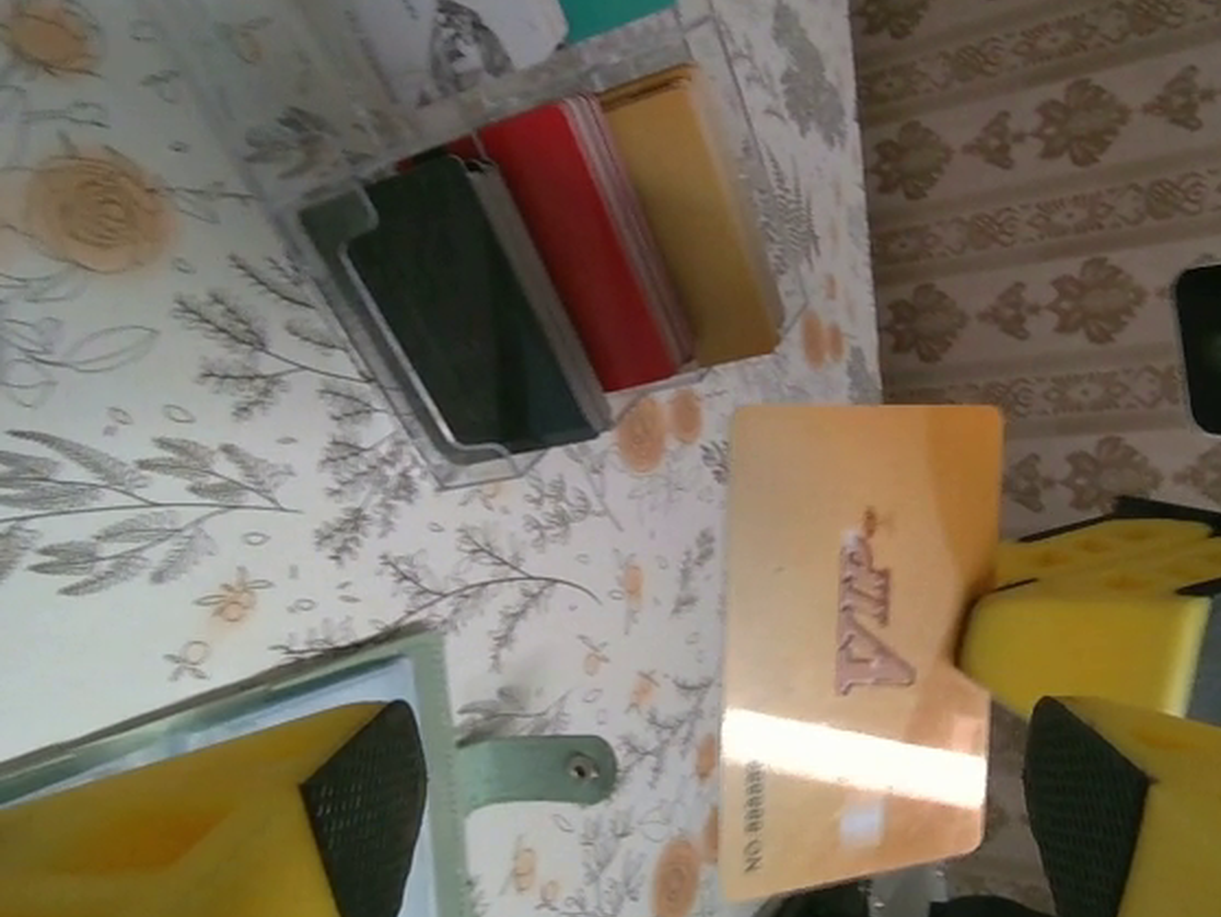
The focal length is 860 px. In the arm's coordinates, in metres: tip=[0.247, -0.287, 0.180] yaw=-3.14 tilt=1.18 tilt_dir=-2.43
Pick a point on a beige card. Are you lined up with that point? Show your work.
Beige card: pixel (863, 506)
Where the gripper would land if it went straight down: (7, 681)
Error right in the image ≈ 0.053 m
Error up in the image ≈ 0.030 m
Image right, in the arm's axes = (cos(yaw), sin(yaw)) = (cos(-3.14), sin(-3.14)) = (-1.000, -0.002)
Image up, in the arm's axes = (-sin(yaw), cos(yaw)) = (0.002, -1.000)
Move = error right × image right + error up × image up = 0.053 × (-1.000, -0.002) + 0.030 × (0.002, -1.000) = (-0.053, -0.030) m
Goal = tip + move = (0.247, -0.287) + (-0.053, -0.030) = (0.194, -0.317) m
Length of the move = √((-0.053)² + (-0.030)²) = 0.061 m
Lined up (within 0.02 m)? 0.061 ≥ 0.02, so no
